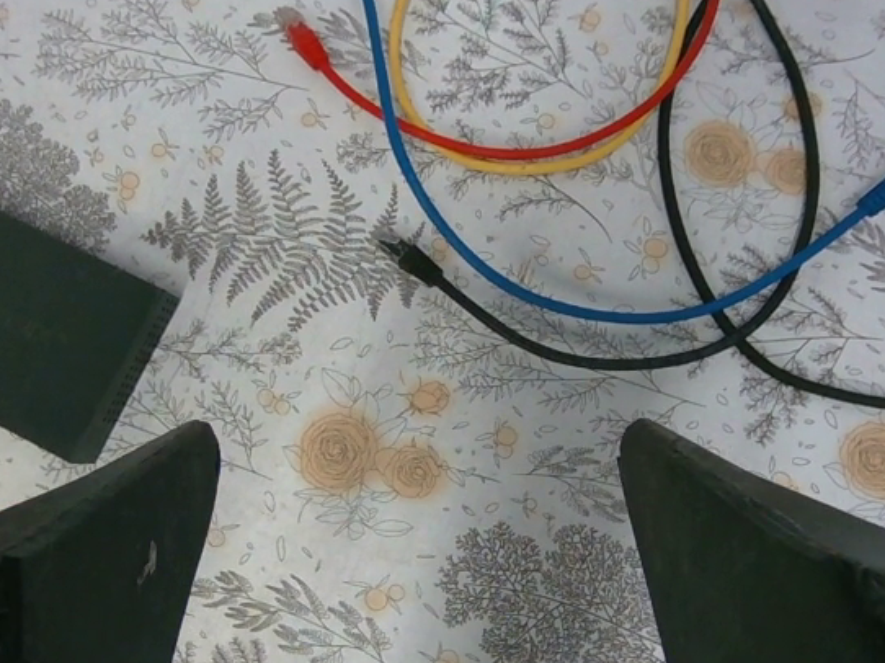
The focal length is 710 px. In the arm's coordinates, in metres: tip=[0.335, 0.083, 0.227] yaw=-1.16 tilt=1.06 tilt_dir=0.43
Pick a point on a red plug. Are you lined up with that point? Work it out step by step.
Red plug: at (301, 35)
Going straight down, the gripper lands at: (443, 462)
Gap right in the picture: about -0.077 m
Gap up in the picture: about 0.241 m
Picture right, in the arm's axes = (cos(yaw), sin(yaw)) = (cos(-1.16), sin(-1.16)) = (0.399, -0.917)
Picture up, in the arm's axes = (-sin(yaw), cos(yaw)) = (0.917, 0.399)
Move = gap right * picture right + gap up * picture up = -0.077 * (0.399, -0.917) + 0.241 * (0.917, 0.399) = (0.190, 0.167) m
Target = tip + move = (0.335, 0.083) + (0.190, 0.167) = (0.525, 0.250) m
Distance to move = sqrt(0.190^2 + 0.167^2) = 0.253 m
Lined up (within 0.02 m)? 0.253 >= 0.02, so no
